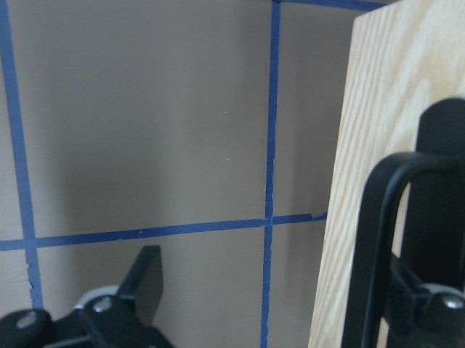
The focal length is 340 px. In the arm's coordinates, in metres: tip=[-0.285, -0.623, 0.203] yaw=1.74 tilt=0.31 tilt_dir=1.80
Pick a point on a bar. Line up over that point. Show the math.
Bar: at (378, 246)
Spot straight below the gripper: (193, 177)
Offset right in the image ≈ 0.029 m
Offset up in the image ≈ 0.016 m (as if seen from straight overhead; perspective puts the point's pixel below the landing spot)
Image right, in the arm's axes = (cos(yaw), sin(yaw)) = (cos(1.74), sin(1.74)) = (-0.168, 0.986)
Image up, in the arm's axes = (-sin(yaw), cos(yaw)) = (-0.986, -0.168)
Move = offset right × image right + offset up × image up = 0.029 × (-0.168, 0.986) + 0.016 × (-0.986, -0.168) = (-0.021, 0.026) m
Goal = tip + move = (-0.285, -0.623) + (-0.021, 0.026) = (-0.306, -0.597) m
Distance to move = √((-0.021)² + 0.026²) = 0.033 m
Lined up before moving (within 0.02 m)? 0.033 ≥ 0.02, so no
